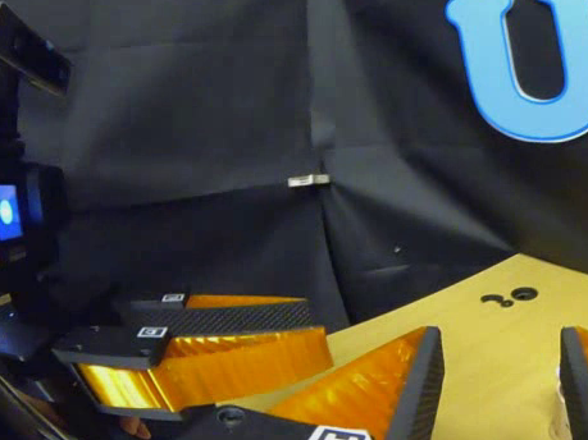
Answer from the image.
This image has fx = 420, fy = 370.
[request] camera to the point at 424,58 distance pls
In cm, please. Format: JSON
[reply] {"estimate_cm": 72.4}
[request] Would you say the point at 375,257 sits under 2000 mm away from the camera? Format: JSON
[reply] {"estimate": true}
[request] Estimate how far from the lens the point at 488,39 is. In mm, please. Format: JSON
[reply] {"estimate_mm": 554}
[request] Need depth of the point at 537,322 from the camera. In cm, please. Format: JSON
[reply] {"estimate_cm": 58.8}
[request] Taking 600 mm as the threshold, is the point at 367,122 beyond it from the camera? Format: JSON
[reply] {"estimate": true}
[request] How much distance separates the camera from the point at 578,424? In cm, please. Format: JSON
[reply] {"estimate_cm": 7.8}
